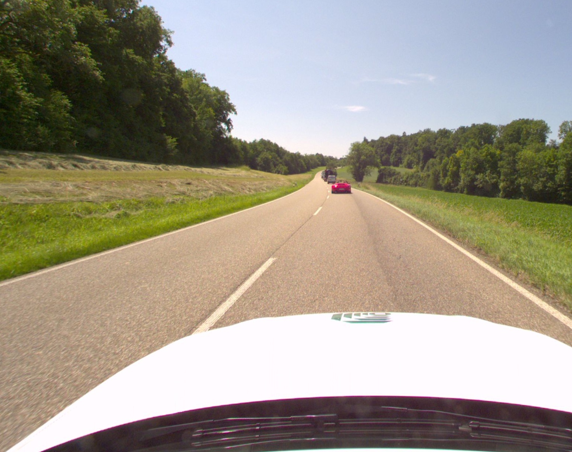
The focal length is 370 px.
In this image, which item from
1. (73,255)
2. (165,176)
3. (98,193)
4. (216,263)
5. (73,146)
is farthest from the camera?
(73,146)

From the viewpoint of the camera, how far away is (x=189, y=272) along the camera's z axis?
6603 mm

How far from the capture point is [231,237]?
10.2 m

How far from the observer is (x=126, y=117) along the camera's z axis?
42.6 m

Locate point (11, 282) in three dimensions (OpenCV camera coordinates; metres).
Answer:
(-4.12, 0.78, 6.82)

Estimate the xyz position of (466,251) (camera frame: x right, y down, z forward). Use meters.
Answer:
(3.70, 0.53, 7.02)

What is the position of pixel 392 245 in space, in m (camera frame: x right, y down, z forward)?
(2.41, 0.43, 7.99)

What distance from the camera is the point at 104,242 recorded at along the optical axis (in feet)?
31.6

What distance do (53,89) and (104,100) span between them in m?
3.82

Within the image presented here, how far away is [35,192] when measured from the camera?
1301 centimetres

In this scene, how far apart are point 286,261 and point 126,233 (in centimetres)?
552

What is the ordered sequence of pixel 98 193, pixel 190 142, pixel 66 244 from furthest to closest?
1. pixel 190 142
2. pixel 98 193
3. pixel 66 244

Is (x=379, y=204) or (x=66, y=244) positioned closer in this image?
(x=66, y=244)

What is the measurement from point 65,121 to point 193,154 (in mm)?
41294

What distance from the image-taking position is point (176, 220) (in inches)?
542

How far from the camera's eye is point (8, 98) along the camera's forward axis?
26549mm

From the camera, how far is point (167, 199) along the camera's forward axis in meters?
18.9

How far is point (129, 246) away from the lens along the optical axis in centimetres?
959

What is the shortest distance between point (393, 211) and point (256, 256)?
32.4 feet

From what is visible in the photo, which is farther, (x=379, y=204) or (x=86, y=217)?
(x=379, y=204)

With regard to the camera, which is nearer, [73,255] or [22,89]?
[73,255]

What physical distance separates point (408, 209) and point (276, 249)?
9651 millimetres

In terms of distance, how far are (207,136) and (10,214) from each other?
7493 cm
